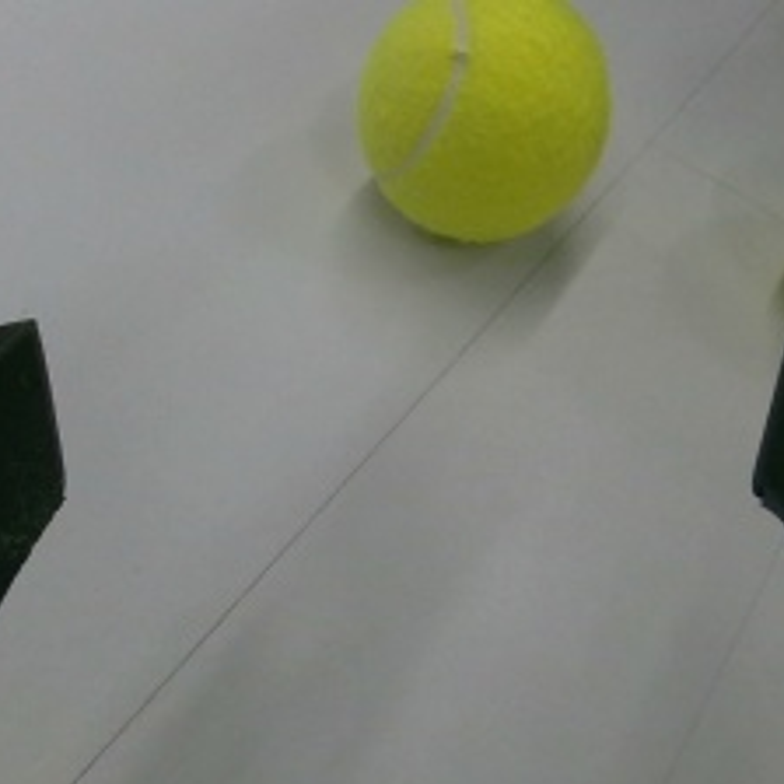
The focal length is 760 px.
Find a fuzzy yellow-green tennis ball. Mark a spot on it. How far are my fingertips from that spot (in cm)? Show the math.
Where the fingertips would meet: pixel (394, 387), depth ≈ 10.8 cm
Fuzzy yellow-green tennis ball: pixel (488, 103), depth ≈ 17.3 cm
Ahead = object depth - fingertip depth = 17.3 - 10.8 = 6.5 cm
Right of the fingertips ≈ 2.4 cm
Down from the fingertips ≈ -6.8 cm
Straight-line distance = sqrt(ahead^2 + right^2 + down^2) = sqrt(6.5^2 + 2.4^2 + (-6.8)^2) = 9.7 cm
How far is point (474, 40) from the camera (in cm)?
17.2
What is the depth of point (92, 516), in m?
0.168
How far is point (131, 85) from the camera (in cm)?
24.2
